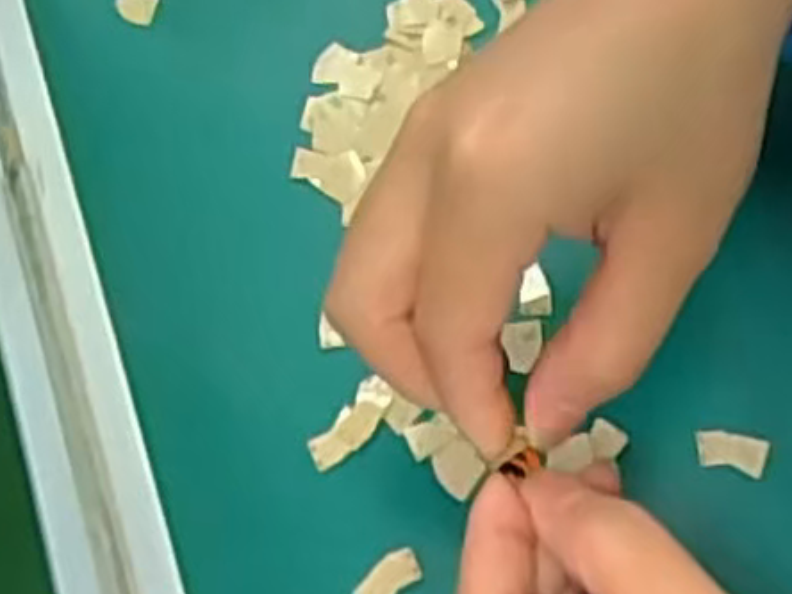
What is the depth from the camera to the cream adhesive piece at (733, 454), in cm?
38.0
